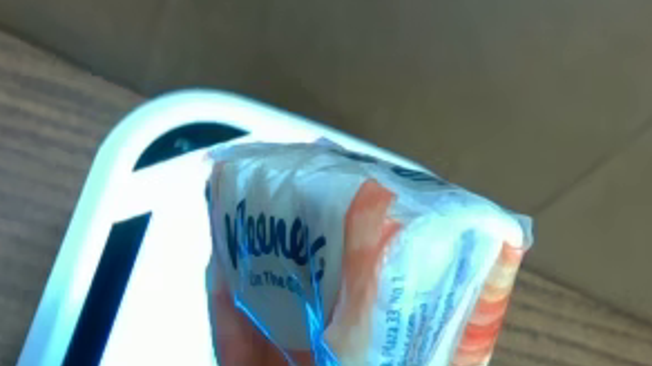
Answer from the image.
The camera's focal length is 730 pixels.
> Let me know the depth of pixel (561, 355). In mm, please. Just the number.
266
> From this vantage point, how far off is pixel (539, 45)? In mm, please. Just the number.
202
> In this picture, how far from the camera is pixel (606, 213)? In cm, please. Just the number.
25.1
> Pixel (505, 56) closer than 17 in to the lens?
Yes.
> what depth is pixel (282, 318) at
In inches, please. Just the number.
3.8
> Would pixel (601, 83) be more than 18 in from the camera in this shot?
No.
